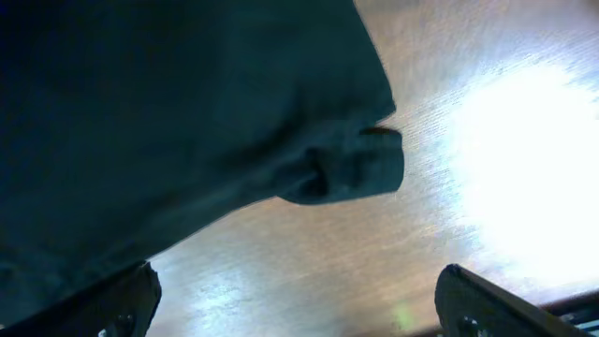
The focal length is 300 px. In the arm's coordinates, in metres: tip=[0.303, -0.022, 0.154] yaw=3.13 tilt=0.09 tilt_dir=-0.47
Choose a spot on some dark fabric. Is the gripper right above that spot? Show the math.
Dark fabric: at (190, 107)
Going straight down, the gripper lands at: (314, 136)
Error right in the picture ≈ -0.100 m
Error up in the picture ≈ 0.021 m
Picture right, in the arm's axes = (cos(yaw), sin(yaw)) = (cos(3.13), sin(3.13)) = (-1.000, 0.012)
Picture up, in the arm's axes = (-sin(yaw), cos(yaw)) = (-0.012, -1.000)
Move = error right * picture right + error up * picture up = -0.100 * (-1.000, 0.012) + 0.021 * (-0.012, -1.000) = (0.100, -0.022) m
Goal = tip + move = (0.303, -0.022) + (0.100, -0.022) = (0.403, -0.044) m
Distance to move = sqrt(0.100^2 + (-0.022)^2) = 0.102 m
Lined up (within 0.02 m)? 0.102 >= 0.02, so no
